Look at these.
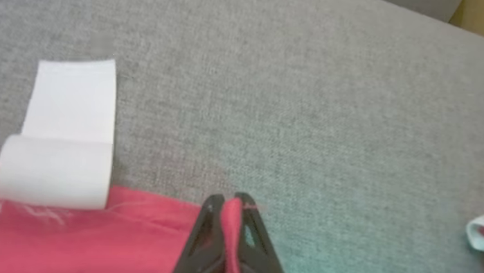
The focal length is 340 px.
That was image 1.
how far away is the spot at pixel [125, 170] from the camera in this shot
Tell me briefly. 4 inches, roughly.
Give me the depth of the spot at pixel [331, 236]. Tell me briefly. About 4 inches.
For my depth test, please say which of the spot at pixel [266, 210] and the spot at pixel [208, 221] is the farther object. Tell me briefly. The spot at pixel [266, 210], I'd say.
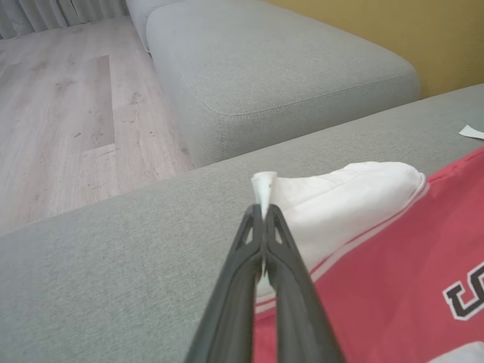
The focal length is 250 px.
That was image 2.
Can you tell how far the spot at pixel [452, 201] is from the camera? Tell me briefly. I'd estimate 8 inches.
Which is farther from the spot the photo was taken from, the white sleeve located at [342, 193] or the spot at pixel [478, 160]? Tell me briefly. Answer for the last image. The spot at pixel [478, 160] is the more distant one.
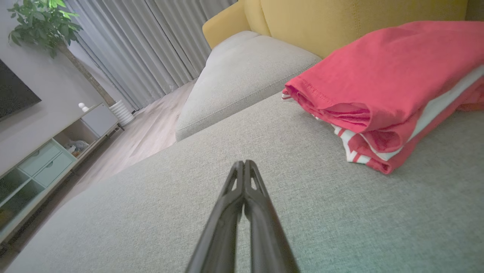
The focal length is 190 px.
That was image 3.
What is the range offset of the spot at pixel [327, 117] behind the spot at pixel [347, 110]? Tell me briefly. The spot at pixel [327, 117] sits 1 inch further back.
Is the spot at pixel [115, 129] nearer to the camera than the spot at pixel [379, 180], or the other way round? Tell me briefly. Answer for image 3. That would be the spot at pixel [379, 180].
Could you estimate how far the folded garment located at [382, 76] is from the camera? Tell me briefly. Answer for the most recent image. Roughly 6 inches from the viewpoint.
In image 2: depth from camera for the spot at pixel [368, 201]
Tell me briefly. 5 inches or so.
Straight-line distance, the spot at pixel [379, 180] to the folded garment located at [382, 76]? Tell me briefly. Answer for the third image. It's about 4 inches.
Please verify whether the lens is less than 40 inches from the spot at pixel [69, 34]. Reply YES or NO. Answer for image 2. NO
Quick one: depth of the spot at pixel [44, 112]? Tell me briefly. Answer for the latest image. Depth: 83 inches.
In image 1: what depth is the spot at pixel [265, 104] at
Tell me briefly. Roughly 5 inches.
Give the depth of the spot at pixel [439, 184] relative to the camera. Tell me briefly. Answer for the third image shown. That's 5 inches.
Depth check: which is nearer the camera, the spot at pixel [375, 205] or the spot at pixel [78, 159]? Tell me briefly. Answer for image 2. The spot at pixel [375, 205], by the look of it.
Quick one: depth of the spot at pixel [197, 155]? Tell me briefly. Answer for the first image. It's about 4 inches away.
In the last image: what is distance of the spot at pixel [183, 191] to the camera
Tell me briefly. I'd say 10 inches.
